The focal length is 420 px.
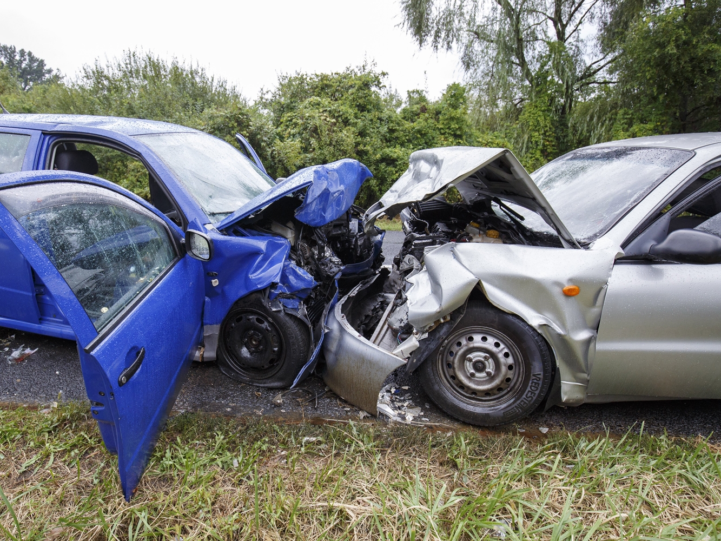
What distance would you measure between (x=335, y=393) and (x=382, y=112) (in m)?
8.91

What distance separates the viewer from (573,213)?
2.64 m

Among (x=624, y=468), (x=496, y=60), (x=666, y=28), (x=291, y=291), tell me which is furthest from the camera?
(x=496, y=60)

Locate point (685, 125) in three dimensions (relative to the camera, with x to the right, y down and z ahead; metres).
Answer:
(7.40, -3.31, 9.65)

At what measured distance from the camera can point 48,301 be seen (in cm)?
276

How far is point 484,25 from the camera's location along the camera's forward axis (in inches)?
458

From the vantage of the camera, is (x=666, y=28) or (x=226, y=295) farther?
(x=666, y=28)

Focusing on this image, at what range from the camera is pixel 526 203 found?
2.59m

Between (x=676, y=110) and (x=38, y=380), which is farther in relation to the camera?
(x=676, y=110)

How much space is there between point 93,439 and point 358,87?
9.48 meters

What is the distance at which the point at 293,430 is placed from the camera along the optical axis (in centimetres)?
238

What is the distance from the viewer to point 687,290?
6.95 feet

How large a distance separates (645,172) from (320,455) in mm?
2457

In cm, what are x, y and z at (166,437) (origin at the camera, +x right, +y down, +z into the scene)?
(-105, 91, 228)

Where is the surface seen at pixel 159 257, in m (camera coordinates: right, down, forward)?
(-1.07, -0.07, 2.25)

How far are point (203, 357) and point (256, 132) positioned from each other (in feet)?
21.7

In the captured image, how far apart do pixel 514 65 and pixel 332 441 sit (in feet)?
40.1

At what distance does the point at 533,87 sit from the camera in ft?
37.4

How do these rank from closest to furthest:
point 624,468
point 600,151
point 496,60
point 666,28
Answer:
point 624,468 < point 600,151 < point 666,28 < point 496,60

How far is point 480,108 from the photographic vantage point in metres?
12.0

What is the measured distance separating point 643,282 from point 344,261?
89.4 inches

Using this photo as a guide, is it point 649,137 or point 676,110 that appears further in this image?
point 676,110

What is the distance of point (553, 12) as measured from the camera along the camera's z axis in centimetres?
1183
